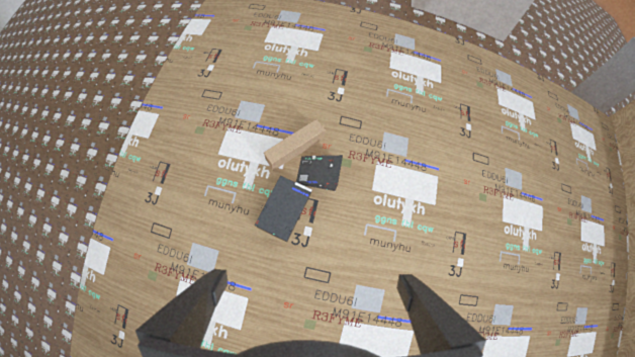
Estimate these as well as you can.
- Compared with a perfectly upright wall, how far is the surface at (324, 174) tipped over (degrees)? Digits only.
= 60
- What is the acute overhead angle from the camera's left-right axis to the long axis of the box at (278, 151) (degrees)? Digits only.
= 36
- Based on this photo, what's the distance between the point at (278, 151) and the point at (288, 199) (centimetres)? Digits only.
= 8.0
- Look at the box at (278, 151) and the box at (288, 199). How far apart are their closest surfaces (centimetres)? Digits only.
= 2.1
